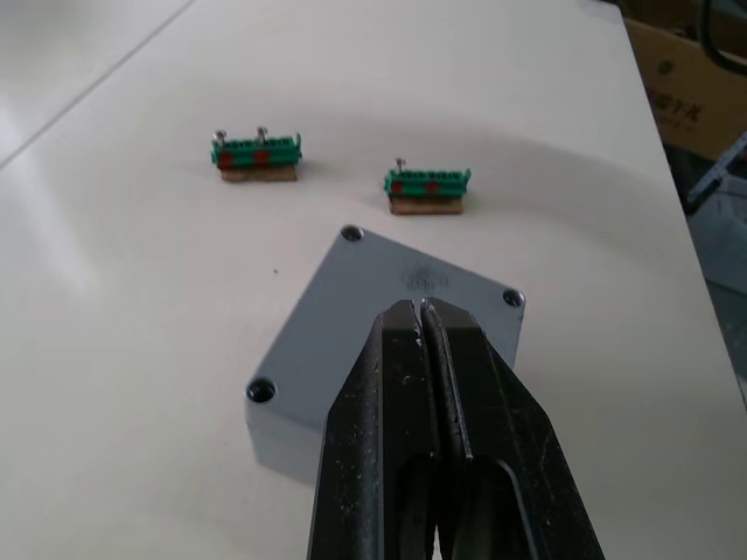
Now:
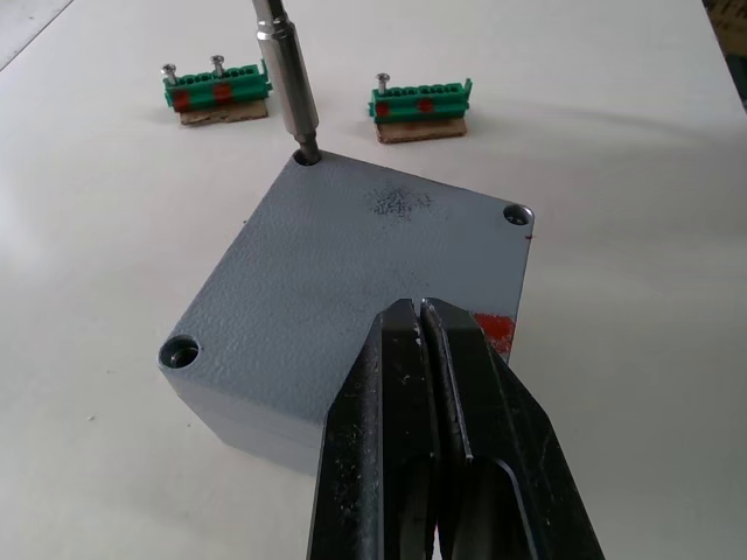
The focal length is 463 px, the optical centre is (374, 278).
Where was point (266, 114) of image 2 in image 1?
[295, 178]
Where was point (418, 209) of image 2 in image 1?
[439, 287]
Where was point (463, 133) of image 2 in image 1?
[460, 212]
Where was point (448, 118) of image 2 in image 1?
[449, 198]
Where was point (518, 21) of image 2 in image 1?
[509, 118]
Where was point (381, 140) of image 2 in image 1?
[392, 211]
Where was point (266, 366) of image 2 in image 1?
[328, 402]
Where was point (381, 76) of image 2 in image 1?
[398, 160]
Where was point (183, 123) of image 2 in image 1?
[224, 179]
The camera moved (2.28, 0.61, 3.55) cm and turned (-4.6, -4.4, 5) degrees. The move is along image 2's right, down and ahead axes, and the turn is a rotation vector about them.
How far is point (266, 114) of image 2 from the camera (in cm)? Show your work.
Match in image 1: (295, 178)
Lens distortion: small
Without the rotation = (295, 178) rotated by (4.6, 4.4, -5) degrees = (320, 146)
Disparity in x = 320 − 266 = 54 px
Pixels from centre = 320 − 374 = -54 px
Depth = (focal length × move right − pixels from centre × move ahead) / disparity = (463 × 2.28 − (-54) × 3.55) / 54 = (1055.64 − (-191.7)) / 54 = 1247.34 / 54 = 23.1 cm
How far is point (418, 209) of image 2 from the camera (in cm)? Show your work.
Match in image 1: (439, 287)
Lens distortion: small
Without the rotation = (439, 287) rotated by (4.6, 4.4, -5) degrees = (475, 242)
Disparity in x = 475 − 418 = 57 px
Pixels from centre = 475 − 374 = 101 px
Depth = (focal length × move right − pixels from centre × move ahead) / disparity = (463 × 2.28 − 101 × 3.55) / 57 = (1055.64 − 358.55) / 57 = 697.09 / 57 = 12.2 cm
